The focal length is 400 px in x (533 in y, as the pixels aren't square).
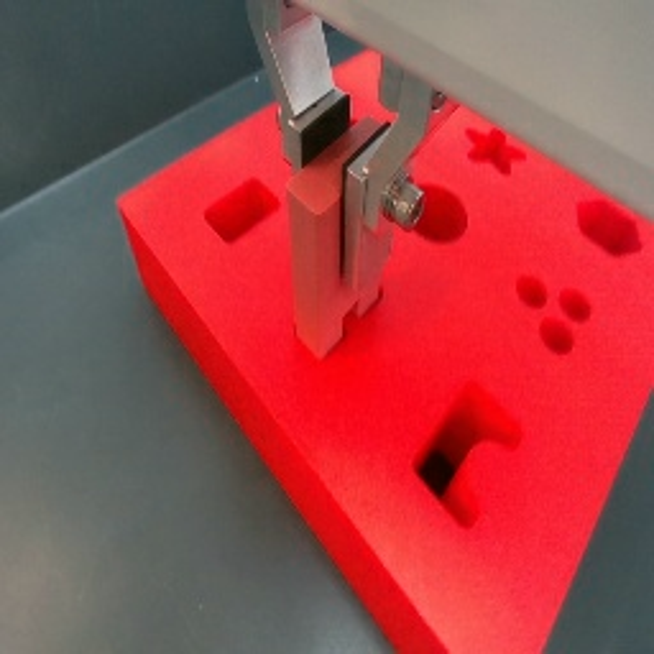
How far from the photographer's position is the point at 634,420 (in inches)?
6.20

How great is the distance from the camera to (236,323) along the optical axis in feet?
0.559

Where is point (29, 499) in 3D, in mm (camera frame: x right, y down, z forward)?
(-132, 59, 179)

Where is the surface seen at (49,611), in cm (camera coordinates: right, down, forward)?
(-10.9, 8.6, 16.0)

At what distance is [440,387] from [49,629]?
171mm

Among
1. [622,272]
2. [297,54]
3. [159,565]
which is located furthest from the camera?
[622,272]

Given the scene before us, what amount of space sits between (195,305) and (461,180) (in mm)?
155

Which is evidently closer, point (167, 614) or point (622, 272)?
point (167, 614)

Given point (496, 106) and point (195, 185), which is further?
point (195, 185)

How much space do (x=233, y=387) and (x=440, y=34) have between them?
0.135 m

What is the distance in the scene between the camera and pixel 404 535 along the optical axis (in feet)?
0.435

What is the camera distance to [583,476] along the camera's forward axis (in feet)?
0.476

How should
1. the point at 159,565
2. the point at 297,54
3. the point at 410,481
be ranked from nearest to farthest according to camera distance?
1. the point at 297,54
2. the point at 410,481
3. the point at 159,565

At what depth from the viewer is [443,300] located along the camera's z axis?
18.2cm

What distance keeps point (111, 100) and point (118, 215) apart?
73 millimetres

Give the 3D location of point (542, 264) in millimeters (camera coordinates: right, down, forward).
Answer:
(111, -23, 197)

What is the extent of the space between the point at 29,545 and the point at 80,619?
3.6 cm

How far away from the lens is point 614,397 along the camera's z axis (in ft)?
0.532

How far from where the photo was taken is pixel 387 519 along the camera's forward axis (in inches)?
5.30

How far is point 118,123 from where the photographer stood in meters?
0.300

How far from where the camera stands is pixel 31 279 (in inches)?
9.44

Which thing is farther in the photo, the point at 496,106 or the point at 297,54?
the point at 297,54
